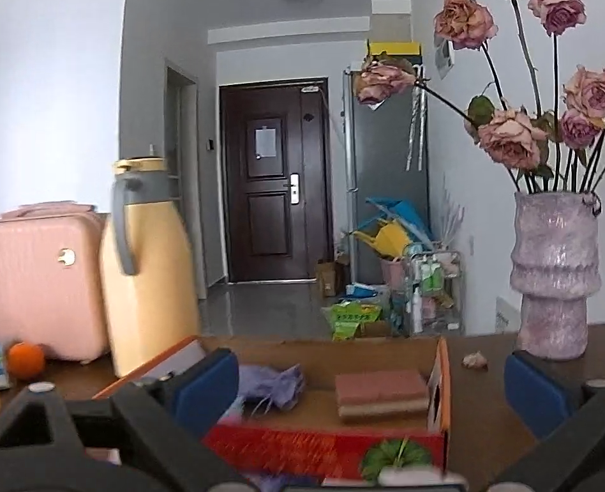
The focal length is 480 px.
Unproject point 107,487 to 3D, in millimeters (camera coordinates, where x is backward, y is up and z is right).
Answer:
(-61, -36, -31)

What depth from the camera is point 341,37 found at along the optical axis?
457.7cm

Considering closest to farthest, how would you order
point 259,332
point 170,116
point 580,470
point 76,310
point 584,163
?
point 580,470 → point 584,163 → point 76,310 → point 259,332 → point 170,116

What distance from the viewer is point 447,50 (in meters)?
2.16

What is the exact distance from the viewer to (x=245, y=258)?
16.824 ft

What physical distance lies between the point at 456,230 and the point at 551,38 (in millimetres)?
1422

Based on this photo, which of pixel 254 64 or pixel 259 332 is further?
pixel 254 64

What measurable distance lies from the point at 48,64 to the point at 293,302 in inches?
111.78

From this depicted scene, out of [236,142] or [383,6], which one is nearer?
[383,6]

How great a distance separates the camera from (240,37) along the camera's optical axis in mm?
4572

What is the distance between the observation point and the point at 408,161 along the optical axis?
3153mm

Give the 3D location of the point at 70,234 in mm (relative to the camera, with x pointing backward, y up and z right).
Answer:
(-672, 17, -360)

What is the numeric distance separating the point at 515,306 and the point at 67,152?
2.81 meters

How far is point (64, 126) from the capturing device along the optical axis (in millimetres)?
2849

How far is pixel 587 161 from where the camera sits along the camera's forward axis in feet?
1.71

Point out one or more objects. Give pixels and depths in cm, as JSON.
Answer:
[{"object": "sponges", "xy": [382, 395], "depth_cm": 48.8}, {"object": "purple cloth", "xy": [274, 387], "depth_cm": 53.7}]

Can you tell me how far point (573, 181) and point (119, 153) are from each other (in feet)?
9.28

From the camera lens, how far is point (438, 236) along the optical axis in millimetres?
2844
